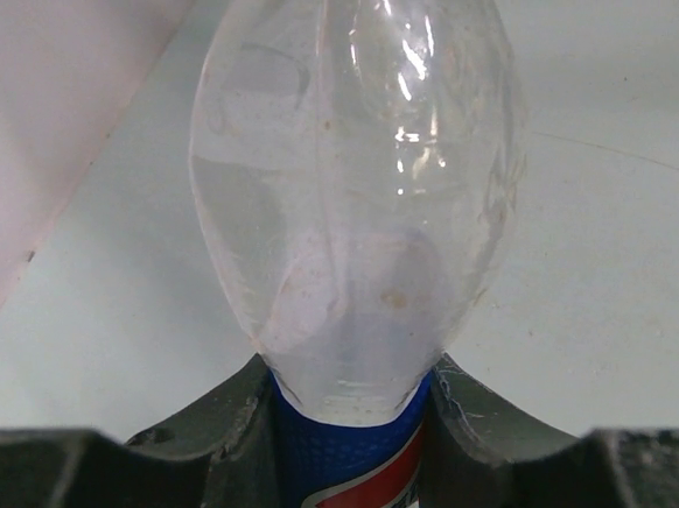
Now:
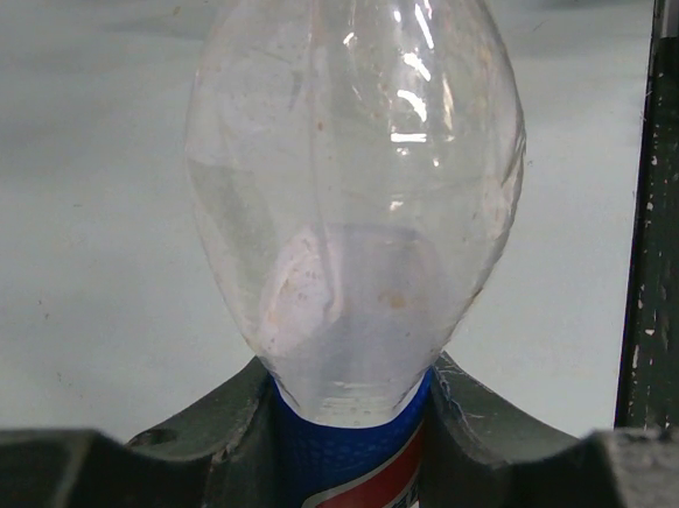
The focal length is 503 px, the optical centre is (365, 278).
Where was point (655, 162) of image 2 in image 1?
out of view
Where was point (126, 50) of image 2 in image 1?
out of view
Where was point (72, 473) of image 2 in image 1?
on the gripper
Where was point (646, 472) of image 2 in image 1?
on the gripper
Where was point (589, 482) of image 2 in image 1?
on the gripper
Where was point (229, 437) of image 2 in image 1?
on the gripper
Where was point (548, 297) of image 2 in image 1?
out of view
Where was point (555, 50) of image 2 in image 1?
out of view
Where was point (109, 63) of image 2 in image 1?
out of view
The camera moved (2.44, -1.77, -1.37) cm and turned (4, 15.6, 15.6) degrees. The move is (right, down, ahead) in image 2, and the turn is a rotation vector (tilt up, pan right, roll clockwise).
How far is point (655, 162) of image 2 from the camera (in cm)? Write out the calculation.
In image 1: out of view, so can't triangulate
Depth ≈ 33.3 cm
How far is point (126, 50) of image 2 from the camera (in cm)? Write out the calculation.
In image 1: out of view, so can't triangulate
Depth ≈ 50.8 cm
